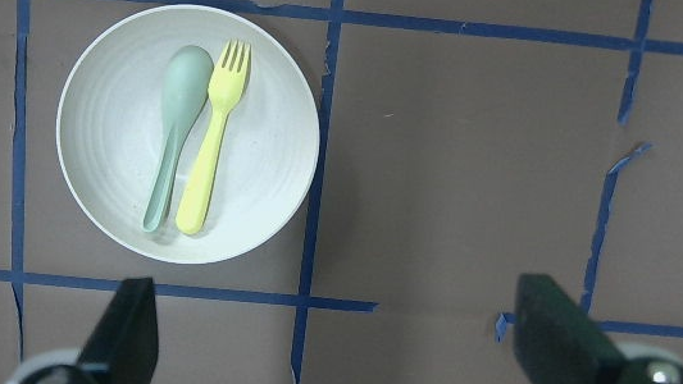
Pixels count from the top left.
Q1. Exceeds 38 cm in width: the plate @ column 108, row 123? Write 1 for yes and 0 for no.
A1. 0

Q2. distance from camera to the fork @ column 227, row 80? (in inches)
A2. 17.7 in.

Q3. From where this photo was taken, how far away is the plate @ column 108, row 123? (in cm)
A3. 46.2 cm.

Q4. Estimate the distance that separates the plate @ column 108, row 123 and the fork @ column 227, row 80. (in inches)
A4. 3.9 in.

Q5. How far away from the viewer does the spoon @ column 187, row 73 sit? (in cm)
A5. 44.9 cm.

